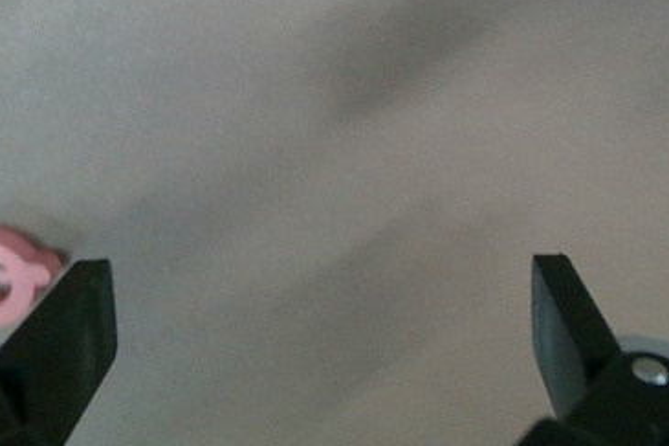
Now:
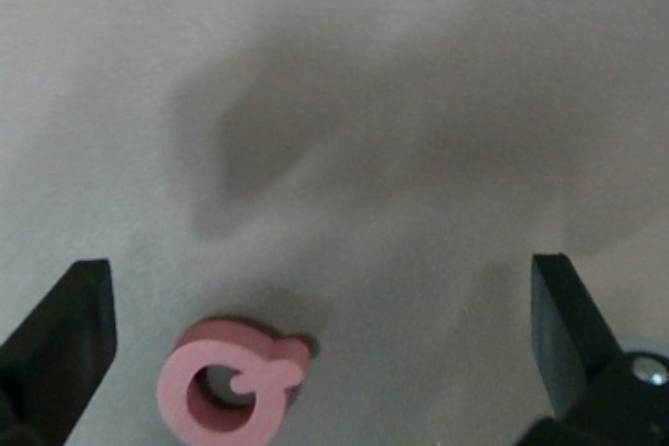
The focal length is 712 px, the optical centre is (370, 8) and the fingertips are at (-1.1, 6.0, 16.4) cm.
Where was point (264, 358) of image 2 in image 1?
[25, 262]
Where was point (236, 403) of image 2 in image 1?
out of view
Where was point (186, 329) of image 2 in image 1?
out of view
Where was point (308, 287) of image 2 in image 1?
[72, 219]
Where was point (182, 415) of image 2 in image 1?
out of view
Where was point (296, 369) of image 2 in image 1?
[46, 273]
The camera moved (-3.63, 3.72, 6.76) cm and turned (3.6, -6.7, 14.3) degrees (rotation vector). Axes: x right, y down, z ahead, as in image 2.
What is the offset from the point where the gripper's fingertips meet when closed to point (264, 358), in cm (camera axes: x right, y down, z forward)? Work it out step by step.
In image 1: (25, 262)
Lens distortion: small
Without the rotation = (25, 262) rotated by (-3.6, 6.7, -14.3) degrees = (190, 368)
Disparity in x = 190 - 264 = -74 px
Pixels from centre = 190 - 370 = -180 px
Depth = (focal length * move right - pixels from centre * move ahead) / disparity = (712 * (-3.63) - (-180) * 6.76) / (-74) = (-2584.56 - (-1216.8)) / (-74) = -1367.76 / (-74) = 18.5 cm
Right of the camera = (x - centre x) * depth / focal length = (264 - 370) * 18.5 / 712 = -2.8 cm
Down from the camera = (y - centre y) * depth / focal length = (358 - 8) * 18.5 / 712 = 9.1 cm
From the fingertips = (right, down, depth) - fingertips = (-2.8, 9.1, 18.5) - (-1.1, 6.0, 16.4) = (-1.7, 3.1, 2.1) cm
Between the fingers? no
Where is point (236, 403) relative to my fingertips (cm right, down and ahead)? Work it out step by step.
In image 1: out of view, so can't triangulate
Depth ≈ 19.0 cm
Right of the camera ≈ -3.6 cm
Down from the camera ≈ 10.7 cm
From the fingertips = (right, down, depth) - fingertips = (-3.6, 10.7, 19.0) - (-1.1, 6.0, 16.4) = (-2.5, 4.7, 2.6) cm
Between the fingers? no
